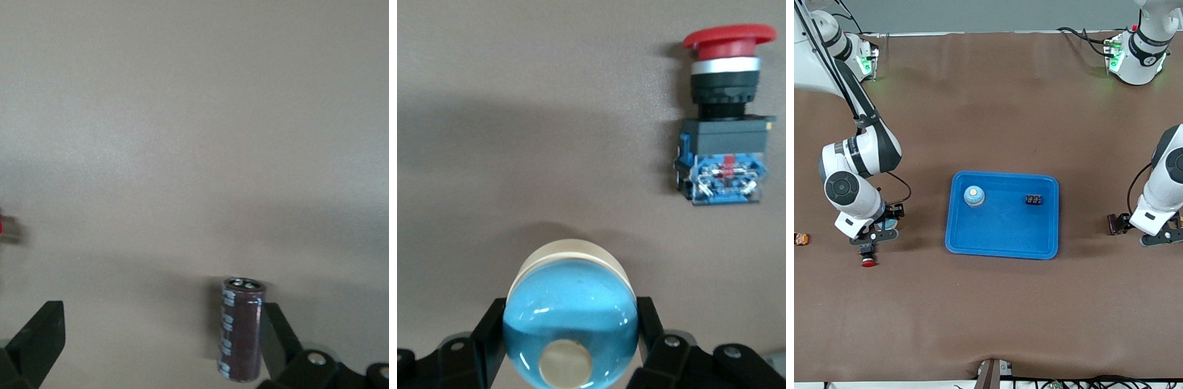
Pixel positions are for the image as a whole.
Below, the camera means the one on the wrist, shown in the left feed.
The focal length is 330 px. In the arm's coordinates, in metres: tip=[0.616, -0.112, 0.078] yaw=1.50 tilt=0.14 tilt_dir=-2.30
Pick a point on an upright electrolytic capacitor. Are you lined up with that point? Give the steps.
Upright electrolytic capacitor: pixel (239, 330)
Spot straight below the gripper: (182, 277)
Error right in the picture ~ 0.040 m
Error up in the picture ~ -0.027 m
Picture right, in the arm's axes = (cos(yaw), sin(yaw)) = (cos(1.50), sin(1.50)) = (0.071, 0.997)
Picture up, in the arm's axes = (-sin(yaw), cos(yaw)) = (-0.997, 0.071)
Move = error right * picture right + error up * picture up = 0.040 * (0.071, 0.997) + (-0.027) * (-0.997, 0.071) = (0.030, 0.038) m
Goal = tip + move = (0.616, -0.112) + (0.030, 0.038) = (0.646, -0.074) m
Length of the move = sqrt(0.030**2 + 0.038**2) = 0.048 m
Lined up (within 0.02 m)? 0.048 >= 0.02, so no
